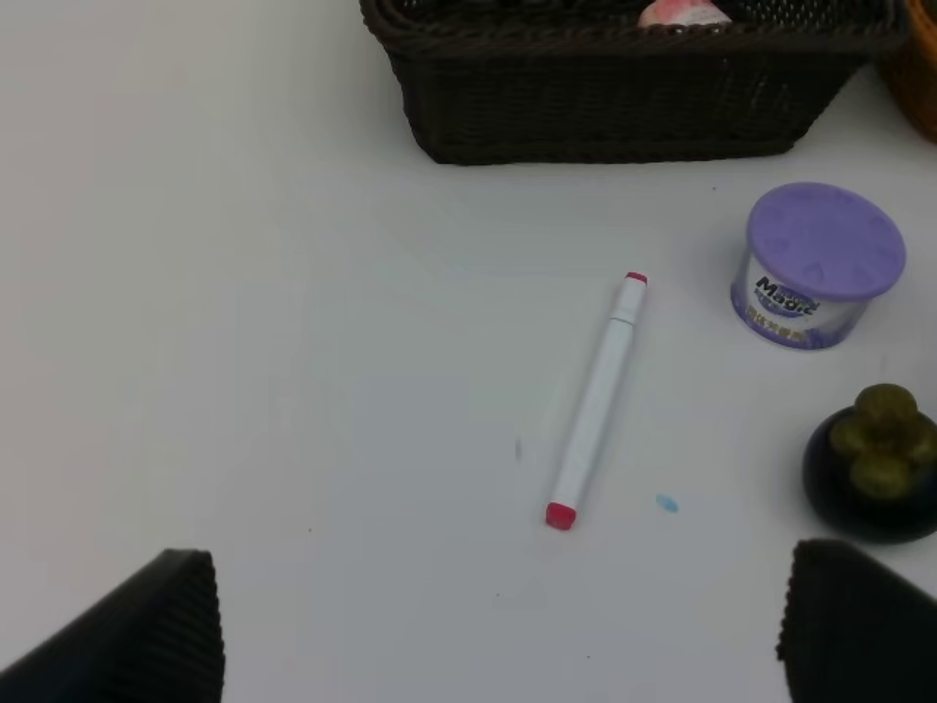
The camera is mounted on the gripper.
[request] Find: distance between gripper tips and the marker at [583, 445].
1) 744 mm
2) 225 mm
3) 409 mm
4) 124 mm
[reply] 3
